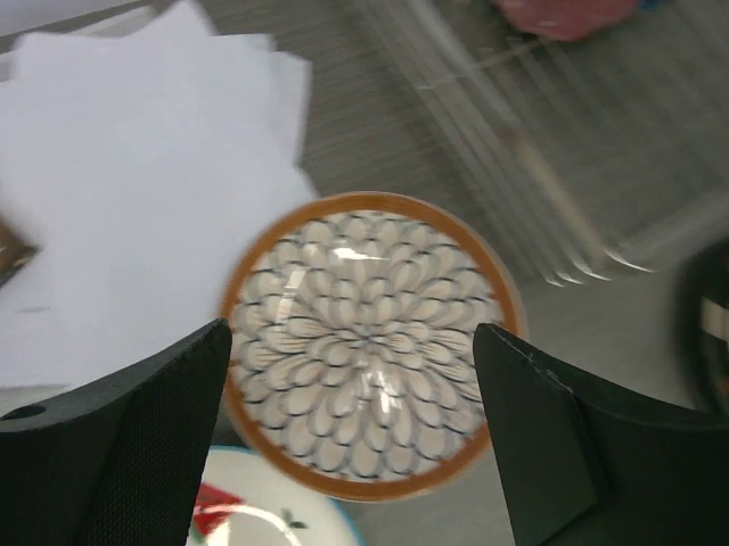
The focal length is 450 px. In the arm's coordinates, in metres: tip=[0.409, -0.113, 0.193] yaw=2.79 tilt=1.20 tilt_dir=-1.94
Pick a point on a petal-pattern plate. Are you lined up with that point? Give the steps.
Petal-pattern plate: at (367, 274)
Going straight down, the gripper lands at: (349, 380)
Error right in the image ≈ 0.013 m
Error up in the image ≈ 0.077 m
Image right, in the arm's axes = (cos(yaw), sin(yaw)) = (cos(2.79), sin(2.79)) = (-0.939, 0.344)
Image up, in the arm's axes = (-sin(yaw), cos(yaw)) = (-0.344, -0.939)
Move = error right * image right + error up * image up = 0.013 * (-0.939, 0.344) + 0.077 * (-0.344, -0.939) = (-0.039, -0.068) m
Goal = tip + move = (0.409, -0.113) + (-0.039, -0.068) = (0.370, -0.181) m
Distance to move = sqrt((-0.039)^2 + (-0.068)^2) = 0.078 m
Lined up (within 0.02 m)? 0.078 >= 0.02, so no
